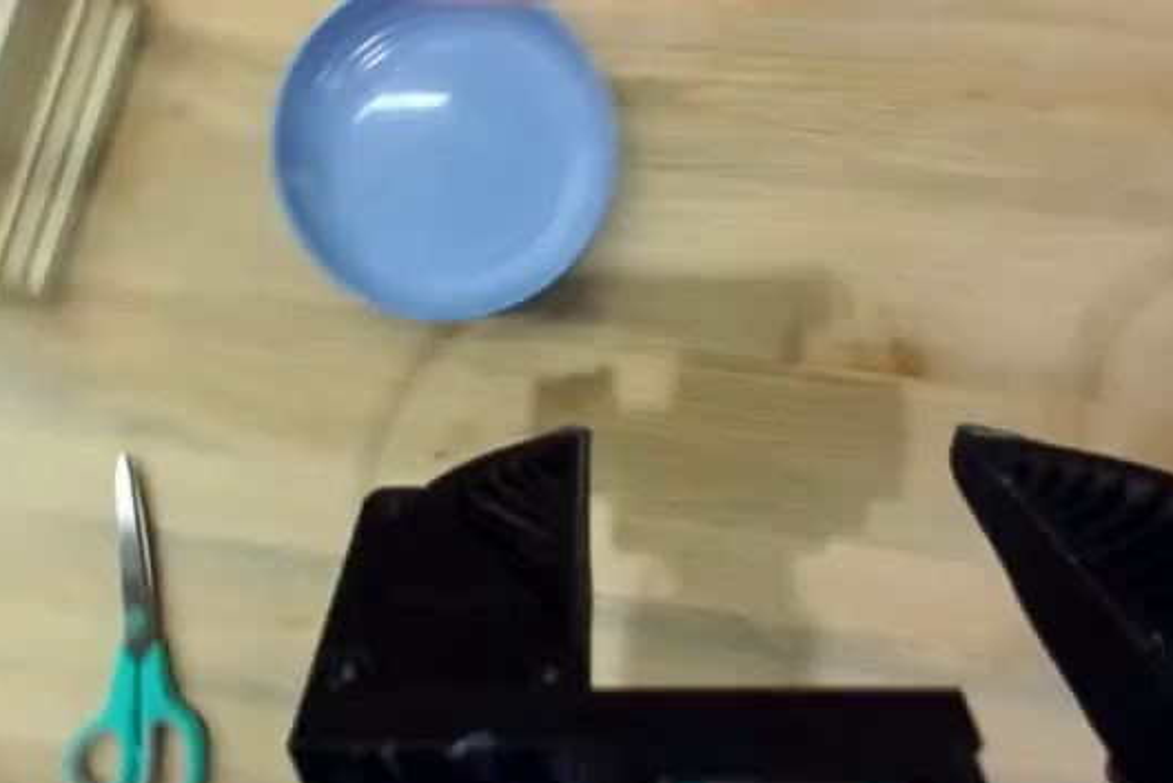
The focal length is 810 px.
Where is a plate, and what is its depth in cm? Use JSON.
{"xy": [444, 151], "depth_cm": 43.3}
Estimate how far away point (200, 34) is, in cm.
44.5
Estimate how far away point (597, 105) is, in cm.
41.6
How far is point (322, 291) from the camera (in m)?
0.443
